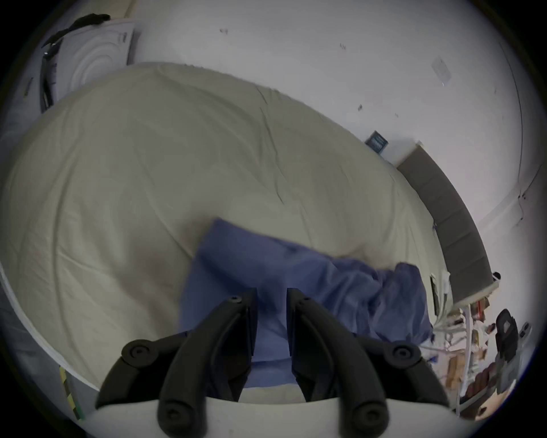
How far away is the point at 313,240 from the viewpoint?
221mm

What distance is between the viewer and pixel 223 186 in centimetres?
19.9

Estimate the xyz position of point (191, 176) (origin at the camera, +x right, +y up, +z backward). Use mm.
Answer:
(-105, 55, -185)

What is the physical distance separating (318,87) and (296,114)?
48.7cm

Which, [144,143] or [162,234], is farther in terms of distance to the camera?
[144,143]

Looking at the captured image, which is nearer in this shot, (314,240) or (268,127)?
(314,240)

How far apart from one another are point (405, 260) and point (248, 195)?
43.6 centimetres

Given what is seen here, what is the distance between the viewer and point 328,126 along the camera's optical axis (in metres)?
0.656

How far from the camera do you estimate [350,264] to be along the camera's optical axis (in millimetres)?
214

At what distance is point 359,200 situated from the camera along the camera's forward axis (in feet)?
1.160

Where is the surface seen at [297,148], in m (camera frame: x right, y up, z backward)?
(0.052, 0.159, -0.341)

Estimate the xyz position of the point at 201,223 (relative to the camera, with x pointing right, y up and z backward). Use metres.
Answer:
(-0.077, -0.004, -0.163)

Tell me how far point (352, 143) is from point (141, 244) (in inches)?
33.89

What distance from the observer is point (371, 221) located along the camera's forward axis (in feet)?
1.088

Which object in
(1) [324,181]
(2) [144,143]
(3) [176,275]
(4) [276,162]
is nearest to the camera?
(3) [176,275]

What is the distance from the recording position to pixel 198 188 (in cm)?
18.2

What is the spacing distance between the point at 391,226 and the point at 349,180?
0.608 ft

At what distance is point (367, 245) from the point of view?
27.7 centimetres

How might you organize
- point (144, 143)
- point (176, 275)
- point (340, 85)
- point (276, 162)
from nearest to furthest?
1. point (176, 275)
2. point (144, 143)
3. point (276, 162)
4. point (340, 85)

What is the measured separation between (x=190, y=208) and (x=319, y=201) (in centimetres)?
20.3

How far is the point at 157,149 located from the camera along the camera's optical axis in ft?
0.595

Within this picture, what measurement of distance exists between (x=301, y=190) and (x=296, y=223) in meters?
0.070
